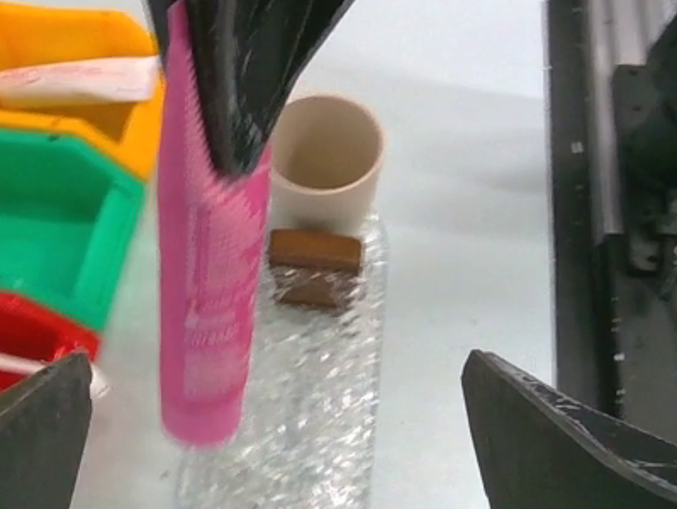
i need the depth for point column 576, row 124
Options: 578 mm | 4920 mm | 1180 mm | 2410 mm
578 mm
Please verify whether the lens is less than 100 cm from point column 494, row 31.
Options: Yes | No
Yes
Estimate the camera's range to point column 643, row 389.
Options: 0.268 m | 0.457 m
0.457 m
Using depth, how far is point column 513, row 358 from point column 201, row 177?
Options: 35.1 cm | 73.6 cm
35.1 cm
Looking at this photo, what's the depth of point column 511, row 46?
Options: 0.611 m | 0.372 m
0.611 m
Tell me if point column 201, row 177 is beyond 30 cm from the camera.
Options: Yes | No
No
